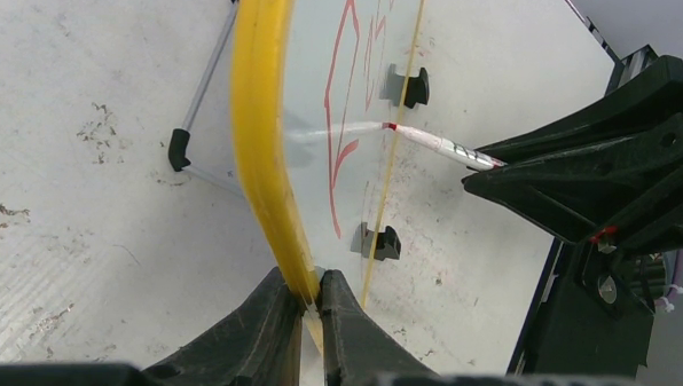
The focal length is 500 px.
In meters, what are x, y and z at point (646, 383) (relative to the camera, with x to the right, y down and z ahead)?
(0.311, 0.194, 0.500)

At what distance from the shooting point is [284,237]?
92mm

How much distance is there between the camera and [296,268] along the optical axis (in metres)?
0.10

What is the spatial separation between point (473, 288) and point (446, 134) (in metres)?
0.14

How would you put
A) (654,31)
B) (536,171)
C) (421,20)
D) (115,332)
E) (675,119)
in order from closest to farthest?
(675,119) → (115,332) → (536,171) → (421,20) → (654,31)

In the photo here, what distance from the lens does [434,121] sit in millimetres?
444

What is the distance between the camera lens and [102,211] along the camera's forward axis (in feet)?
0.91

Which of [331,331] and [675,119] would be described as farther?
[675,119]

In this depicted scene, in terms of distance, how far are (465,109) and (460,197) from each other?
0.09m

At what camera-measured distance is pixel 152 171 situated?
300mm

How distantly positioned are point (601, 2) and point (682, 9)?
0.307 ft

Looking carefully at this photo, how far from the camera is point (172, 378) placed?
2.62 inches

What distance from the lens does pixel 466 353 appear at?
0.39 metres

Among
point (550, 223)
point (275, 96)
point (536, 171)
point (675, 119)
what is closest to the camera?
point (275, 96)

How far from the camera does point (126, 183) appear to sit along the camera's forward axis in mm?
290

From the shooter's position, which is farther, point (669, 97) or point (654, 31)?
point (654, 31)

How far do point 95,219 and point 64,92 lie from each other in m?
0.08

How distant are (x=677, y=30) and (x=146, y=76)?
0.67 meters

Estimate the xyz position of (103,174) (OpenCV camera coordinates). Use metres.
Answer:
(-0.139, -0.011, 0.285)

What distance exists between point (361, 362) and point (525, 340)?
41.0cm

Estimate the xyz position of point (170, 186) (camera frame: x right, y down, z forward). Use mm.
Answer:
(-106, -4, 303)

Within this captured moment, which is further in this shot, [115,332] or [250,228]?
[250,228]

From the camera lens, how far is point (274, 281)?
12.4cm
